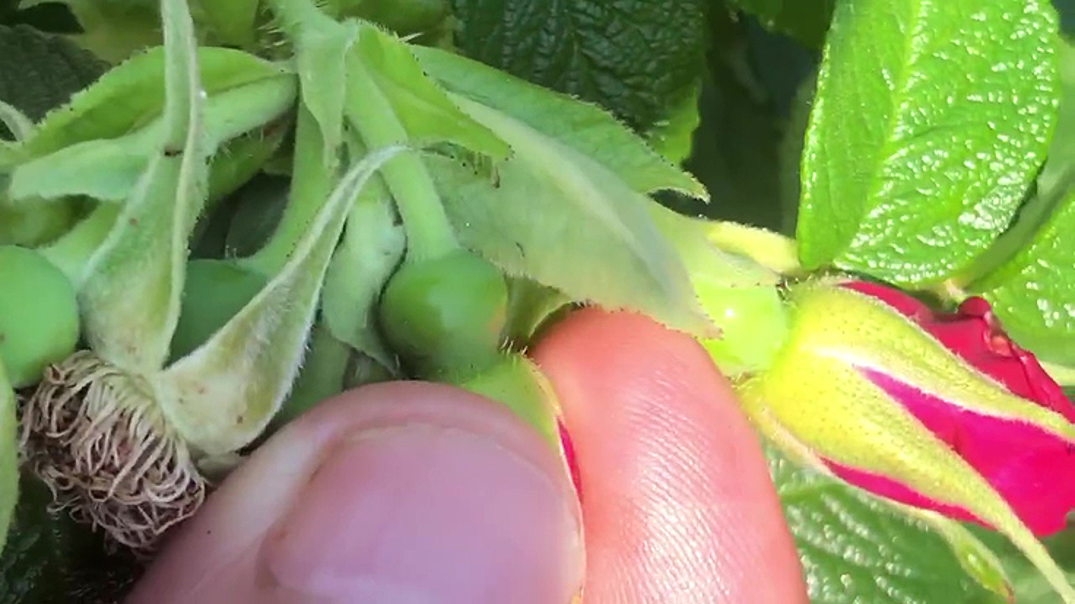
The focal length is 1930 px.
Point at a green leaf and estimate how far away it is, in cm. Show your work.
Pixel: (560, 123)
Opposite edges: (414, 50), (706, 193)
Apparent span = sqrt((706 - 414)**2 + (193 - 50)**2) = 325 px
Physical span ~ 2.3 cm
Distance from the camera = focal length * physical span / apparent span = 1930 * 2.3 / 325 = 13.7 cm
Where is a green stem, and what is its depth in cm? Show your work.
Pixel: (400, 168)
Opposite edges: (349, 57), (440, 256)
Apparent span = sqrt((440 - 349)**2 + (256 - 57)**2) = 219 px
Physical span ~ 1.4 cm
Distance from the camera = focal length * physical span / apparent span = 1930 * 1.4 / 219 = 12.3 cm
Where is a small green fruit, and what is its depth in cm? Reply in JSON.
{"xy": [446, 314], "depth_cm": 12.4}
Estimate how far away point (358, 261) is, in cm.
12.5
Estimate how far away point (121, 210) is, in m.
0.12
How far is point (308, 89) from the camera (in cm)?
12.6
